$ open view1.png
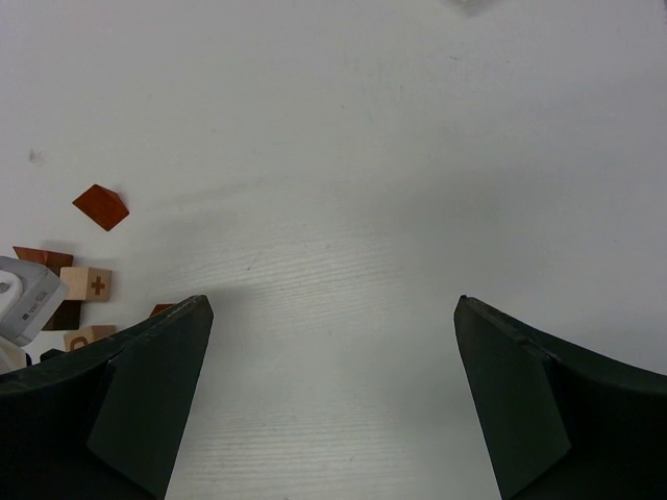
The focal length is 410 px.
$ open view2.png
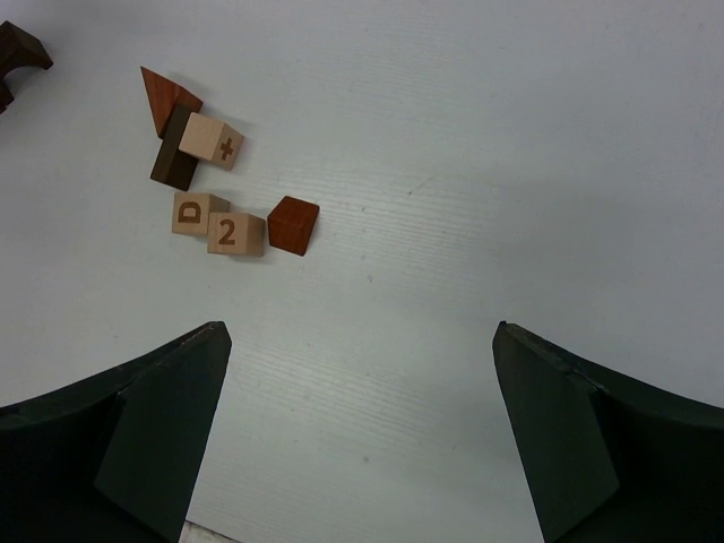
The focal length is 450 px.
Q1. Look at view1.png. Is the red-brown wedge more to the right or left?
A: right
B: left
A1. B

